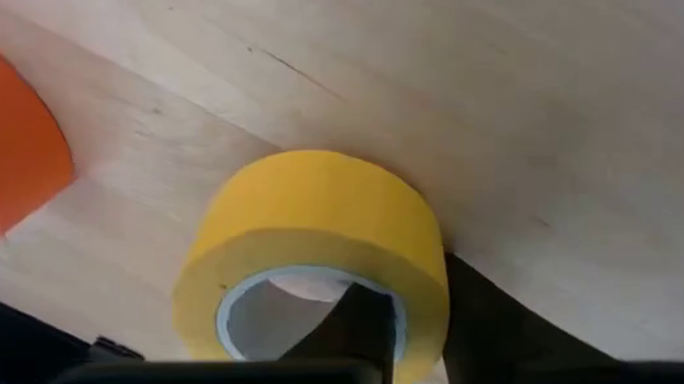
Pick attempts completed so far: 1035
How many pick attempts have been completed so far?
1035 pick attempts

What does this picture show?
A roll of yellow tape is on a light wooden surface, with part of an orange object at the left and dark gripper parts along the bottom.

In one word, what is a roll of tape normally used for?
Sticking

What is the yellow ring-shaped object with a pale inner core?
It is a roll of yellow tape.

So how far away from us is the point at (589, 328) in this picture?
8.7 centimetres

